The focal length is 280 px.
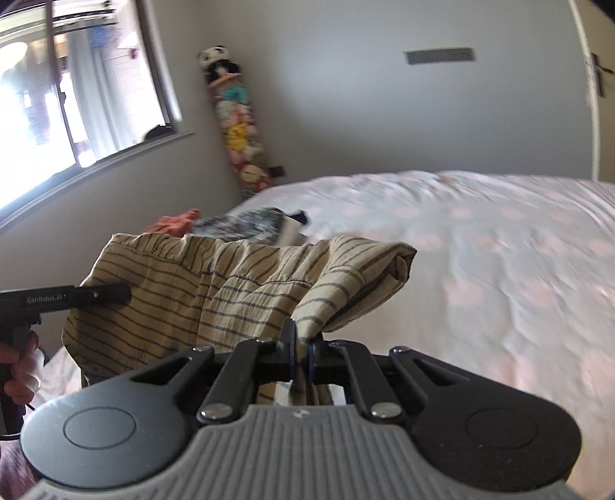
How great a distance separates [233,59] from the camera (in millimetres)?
1751

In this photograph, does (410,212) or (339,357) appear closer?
(339,357)

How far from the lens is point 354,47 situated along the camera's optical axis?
55.30 inches

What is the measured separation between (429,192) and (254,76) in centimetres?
165.2

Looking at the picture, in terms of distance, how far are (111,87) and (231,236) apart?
2731 millimetres

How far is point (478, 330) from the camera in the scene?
359mm

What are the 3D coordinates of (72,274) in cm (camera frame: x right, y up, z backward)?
(-122.0, -9.6, -115.5)

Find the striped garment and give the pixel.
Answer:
[215, 296]

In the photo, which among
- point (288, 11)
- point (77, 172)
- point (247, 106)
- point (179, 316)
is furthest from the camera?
point (247, 106)

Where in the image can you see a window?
[77,85]

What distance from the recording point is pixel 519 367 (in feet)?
0.91

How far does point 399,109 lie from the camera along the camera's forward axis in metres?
1.50

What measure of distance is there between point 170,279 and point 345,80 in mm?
1771

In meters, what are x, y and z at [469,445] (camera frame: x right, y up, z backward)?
(0.033, -0.038, -0.040)

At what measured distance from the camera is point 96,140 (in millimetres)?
1907

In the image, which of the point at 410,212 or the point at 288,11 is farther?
the point at 288,11

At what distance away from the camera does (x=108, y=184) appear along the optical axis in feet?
4.29

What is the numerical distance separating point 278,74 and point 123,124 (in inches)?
63.21

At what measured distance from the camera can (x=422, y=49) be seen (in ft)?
4.05
